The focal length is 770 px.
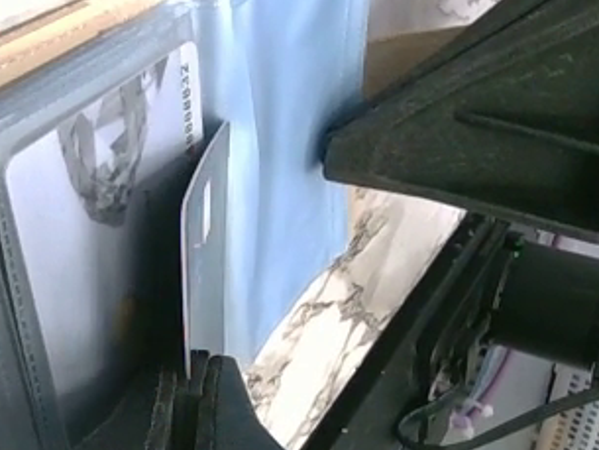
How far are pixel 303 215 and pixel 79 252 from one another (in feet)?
0.316

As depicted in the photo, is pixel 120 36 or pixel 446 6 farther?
pixel 446 6

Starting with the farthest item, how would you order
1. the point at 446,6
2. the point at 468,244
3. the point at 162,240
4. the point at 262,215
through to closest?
the point at 468,244 > the point at 446,6 > the point at 262,215 > the point at 162,240

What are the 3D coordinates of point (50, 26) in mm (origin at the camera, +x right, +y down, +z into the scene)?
(-40, -31, 121)

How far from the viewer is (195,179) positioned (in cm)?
14.2

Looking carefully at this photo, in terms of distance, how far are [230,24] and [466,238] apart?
266 mm

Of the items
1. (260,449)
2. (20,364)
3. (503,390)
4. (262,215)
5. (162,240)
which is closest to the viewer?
(260,449)

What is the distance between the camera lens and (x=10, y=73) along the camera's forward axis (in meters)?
0.115

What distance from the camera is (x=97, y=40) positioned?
12.9 centimetres

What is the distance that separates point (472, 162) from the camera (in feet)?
0.689

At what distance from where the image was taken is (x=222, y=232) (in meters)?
0.168

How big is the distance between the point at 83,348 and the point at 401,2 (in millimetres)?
171

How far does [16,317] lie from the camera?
0.361 feet

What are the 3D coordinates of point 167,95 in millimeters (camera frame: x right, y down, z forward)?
(-23, -23, 135)

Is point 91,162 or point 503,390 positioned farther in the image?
point 503,390

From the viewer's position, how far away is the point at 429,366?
376 mm

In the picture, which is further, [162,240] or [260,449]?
[162,240]

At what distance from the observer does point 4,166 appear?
0.099 m

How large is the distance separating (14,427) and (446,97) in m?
0.134

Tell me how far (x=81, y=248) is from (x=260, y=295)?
0.269 feet

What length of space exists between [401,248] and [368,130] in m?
0.122

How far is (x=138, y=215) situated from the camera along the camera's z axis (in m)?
0.133

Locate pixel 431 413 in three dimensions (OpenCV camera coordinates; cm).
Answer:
(6.7, 9.7, 39.8)
